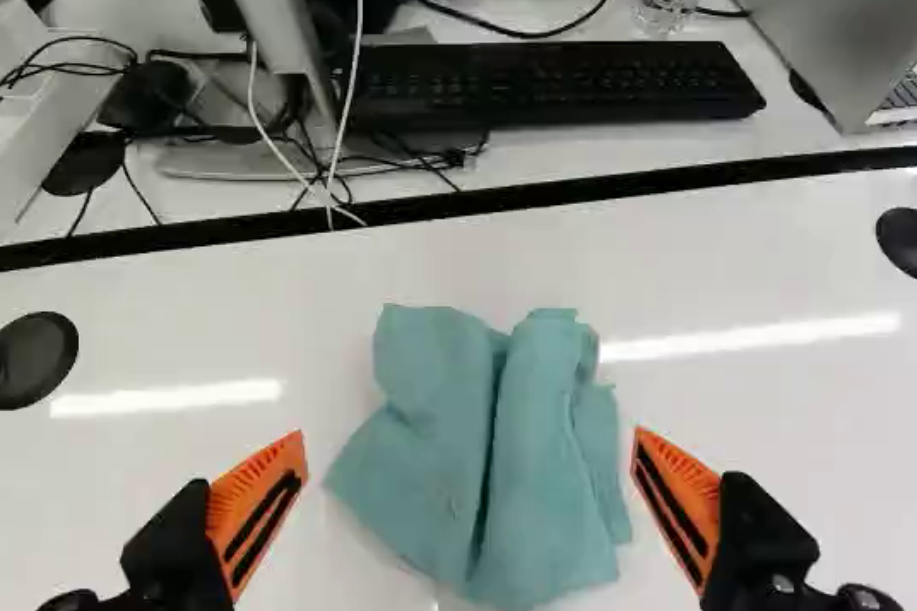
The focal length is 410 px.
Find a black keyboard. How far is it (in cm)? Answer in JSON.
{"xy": [546, 86], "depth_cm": 42.5}
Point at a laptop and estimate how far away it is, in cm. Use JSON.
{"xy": [863, 12], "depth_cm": 37.4}
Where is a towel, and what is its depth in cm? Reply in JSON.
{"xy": [496, 473], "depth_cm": 28.0}
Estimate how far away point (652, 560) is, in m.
0.283
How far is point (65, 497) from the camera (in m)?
0.288
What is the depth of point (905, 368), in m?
0.339
